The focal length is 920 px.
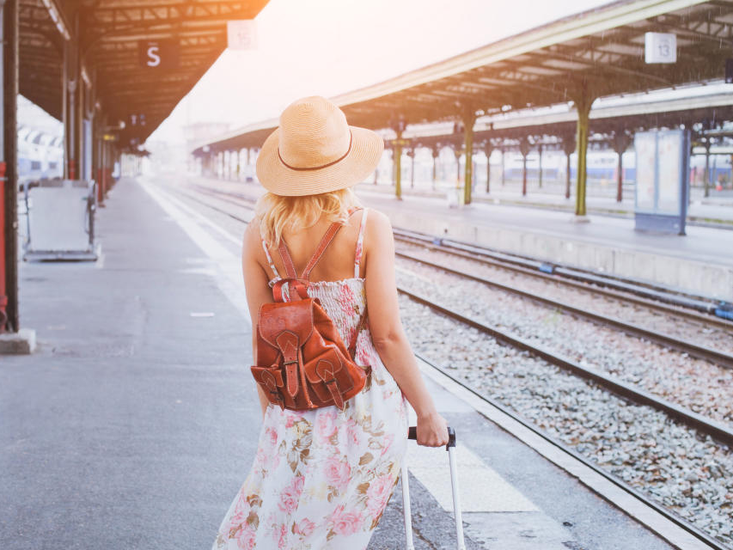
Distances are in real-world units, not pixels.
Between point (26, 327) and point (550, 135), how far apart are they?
128ft

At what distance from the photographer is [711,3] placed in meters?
15.3

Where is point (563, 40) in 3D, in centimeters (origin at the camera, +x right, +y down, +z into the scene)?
(399, -475, 1856)

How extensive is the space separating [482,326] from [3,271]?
5.37m

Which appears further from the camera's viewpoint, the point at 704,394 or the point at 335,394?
the point at 704,394

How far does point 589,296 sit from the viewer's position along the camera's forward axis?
45.7 feet

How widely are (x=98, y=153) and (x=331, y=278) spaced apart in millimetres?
32747

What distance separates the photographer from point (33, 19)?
19.5 meters

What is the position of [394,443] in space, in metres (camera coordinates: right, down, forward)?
(0.07, 0.44, 2.39)

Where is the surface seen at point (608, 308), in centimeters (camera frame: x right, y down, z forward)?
(335, 47, 1265)

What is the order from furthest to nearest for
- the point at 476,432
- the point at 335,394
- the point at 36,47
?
1. the point at 36,47
2. the point at 476,432
3. the point at 335,394

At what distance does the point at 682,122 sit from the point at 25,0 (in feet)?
86.2

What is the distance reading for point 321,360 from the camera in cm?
226

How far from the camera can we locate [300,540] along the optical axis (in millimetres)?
2341

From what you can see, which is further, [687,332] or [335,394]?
[687,332]

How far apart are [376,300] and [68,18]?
16196mm

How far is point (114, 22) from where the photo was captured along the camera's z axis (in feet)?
65.8

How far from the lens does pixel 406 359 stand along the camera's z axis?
2.39 metres

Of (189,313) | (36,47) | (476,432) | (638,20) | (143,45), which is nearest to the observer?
(476,432)

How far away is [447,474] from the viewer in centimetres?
470

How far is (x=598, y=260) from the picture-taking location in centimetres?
1718

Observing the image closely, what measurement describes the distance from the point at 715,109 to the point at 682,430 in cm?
2729
